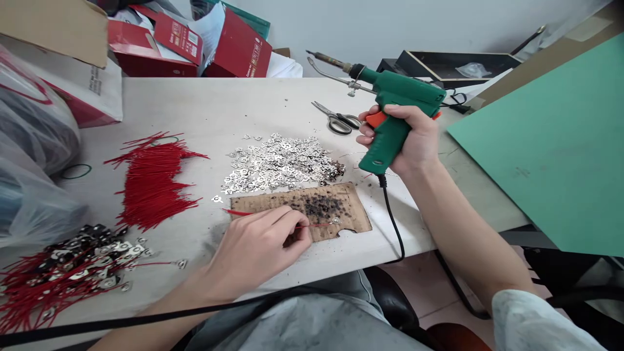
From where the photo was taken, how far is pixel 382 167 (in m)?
0.223

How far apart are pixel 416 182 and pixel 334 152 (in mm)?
160

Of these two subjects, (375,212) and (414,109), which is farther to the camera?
(375,212)

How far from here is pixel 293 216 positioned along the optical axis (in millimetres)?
186

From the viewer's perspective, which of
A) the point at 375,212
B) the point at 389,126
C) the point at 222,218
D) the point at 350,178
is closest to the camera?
the point at 389,126

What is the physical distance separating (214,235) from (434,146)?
1.078 ft

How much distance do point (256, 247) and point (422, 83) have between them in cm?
30.5

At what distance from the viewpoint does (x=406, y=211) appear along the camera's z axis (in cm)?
27.8

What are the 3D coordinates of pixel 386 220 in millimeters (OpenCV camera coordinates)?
(127, 99, 262)

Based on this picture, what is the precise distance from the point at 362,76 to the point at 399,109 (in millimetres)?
77

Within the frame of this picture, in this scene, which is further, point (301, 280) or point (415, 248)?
point (415, 248)

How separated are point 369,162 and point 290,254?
0.187 metres

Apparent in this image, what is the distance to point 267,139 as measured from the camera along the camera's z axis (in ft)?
1.025

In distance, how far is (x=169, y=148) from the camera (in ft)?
0.877

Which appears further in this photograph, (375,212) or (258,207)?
(375,212)

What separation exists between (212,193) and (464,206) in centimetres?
36.4

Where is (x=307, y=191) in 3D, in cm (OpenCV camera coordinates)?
(-0.8, 3.4, 26.5)

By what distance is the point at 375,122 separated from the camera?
21.1cm

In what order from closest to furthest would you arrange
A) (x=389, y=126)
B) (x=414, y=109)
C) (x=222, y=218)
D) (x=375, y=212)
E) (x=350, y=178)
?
(x=414, y=109) < (x=389, y=126) < (x=222, y=218) < (x=375, y=212) < (x=350, y=178)

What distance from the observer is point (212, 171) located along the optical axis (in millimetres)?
268

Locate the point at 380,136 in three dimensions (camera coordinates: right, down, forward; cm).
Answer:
(9.4, -7.2, 21.2)

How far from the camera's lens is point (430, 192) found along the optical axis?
0.215 m

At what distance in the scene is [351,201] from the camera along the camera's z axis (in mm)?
264
